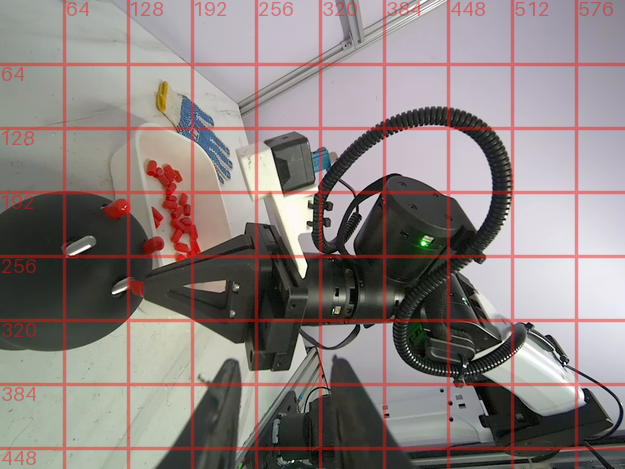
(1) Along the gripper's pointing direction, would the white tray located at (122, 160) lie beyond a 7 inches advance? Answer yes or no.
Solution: yes
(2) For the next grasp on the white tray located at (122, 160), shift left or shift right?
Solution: left
